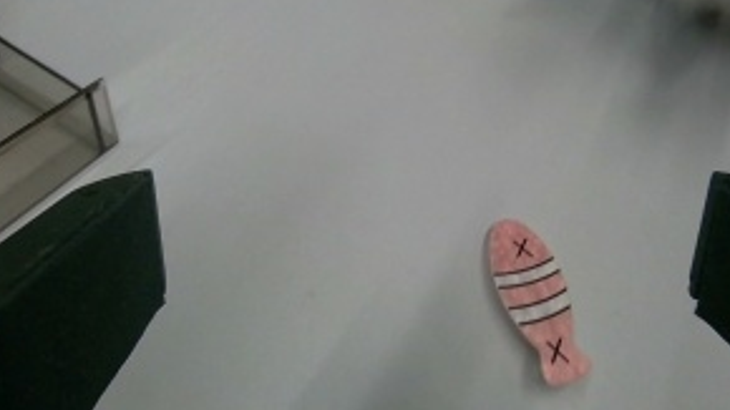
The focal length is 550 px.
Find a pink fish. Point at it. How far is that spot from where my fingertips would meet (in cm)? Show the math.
Where the fingertips would meet: pixel (424, 189), depth ~ 11.4 cm
Pink fish: pixel (527, 272), depth ~ 17.8 cm
Ahead = object depth - fingertip depth = 17.8 - 11.4 = 6.4 cm
Right of the fingertips ~ 3.9 cm
Down from the fingertips ~ 3.1 cm
Distance = sqrt(ahead**2 + right**2 + down**2) = sqrt(6.4**2 + 3.9**2 + 3.1**2) = 8.1 cm
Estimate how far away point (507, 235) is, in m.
0.189
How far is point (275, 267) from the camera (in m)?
0.171
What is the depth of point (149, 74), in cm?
21.7
